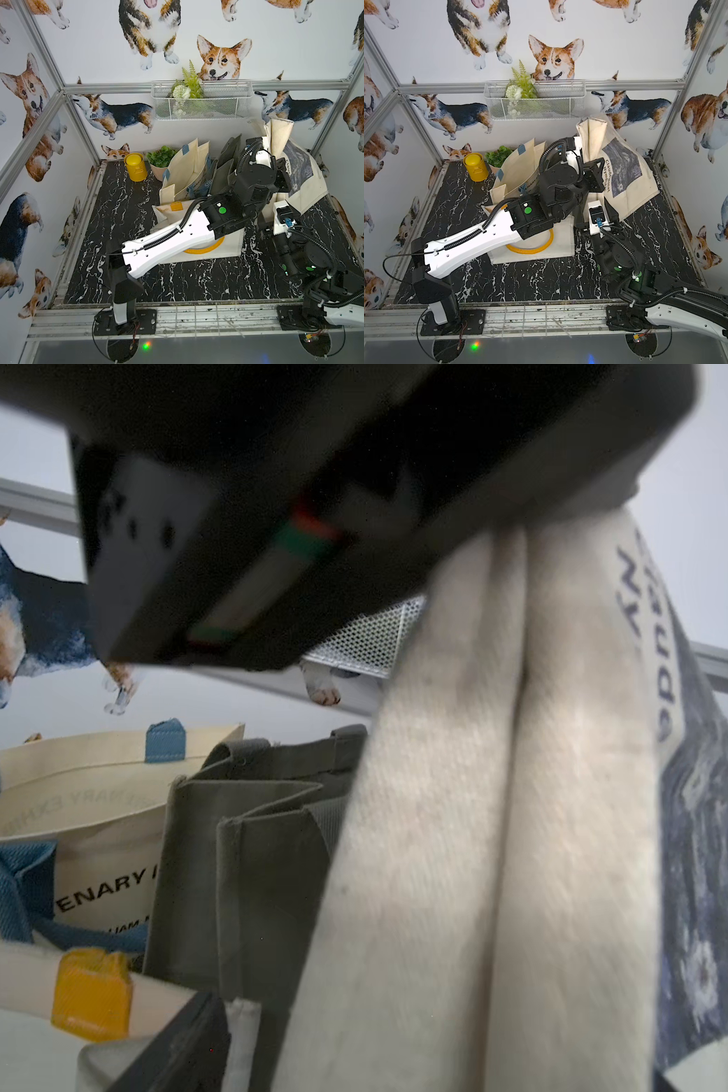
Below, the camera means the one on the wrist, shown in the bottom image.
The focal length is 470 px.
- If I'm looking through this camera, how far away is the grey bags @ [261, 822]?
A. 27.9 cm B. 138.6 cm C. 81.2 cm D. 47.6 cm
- A
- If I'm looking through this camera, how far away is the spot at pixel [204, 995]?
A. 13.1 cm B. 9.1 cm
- B
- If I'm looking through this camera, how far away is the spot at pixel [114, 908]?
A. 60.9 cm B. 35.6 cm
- B
